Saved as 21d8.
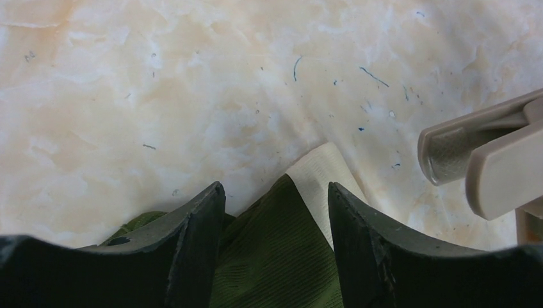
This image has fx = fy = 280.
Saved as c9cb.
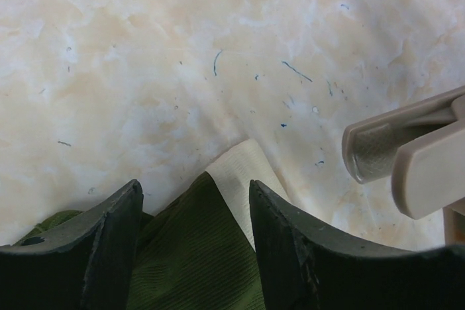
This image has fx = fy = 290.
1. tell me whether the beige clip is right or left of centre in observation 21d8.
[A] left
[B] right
B
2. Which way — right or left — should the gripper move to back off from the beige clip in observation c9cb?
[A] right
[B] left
B
